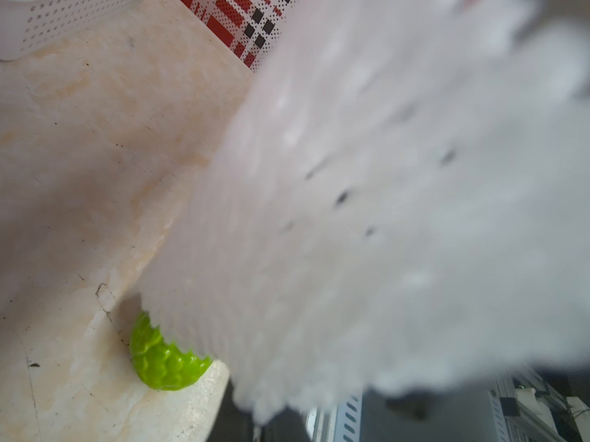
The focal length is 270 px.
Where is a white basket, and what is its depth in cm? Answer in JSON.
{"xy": [10, 10], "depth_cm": 23.2}
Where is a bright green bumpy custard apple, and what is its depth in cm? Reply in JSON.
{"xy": [170, 370], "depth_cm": 20.5}
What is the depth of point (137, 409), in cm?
22.5
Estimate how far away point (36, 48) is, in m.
0.305
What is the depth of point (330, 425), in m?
0.312
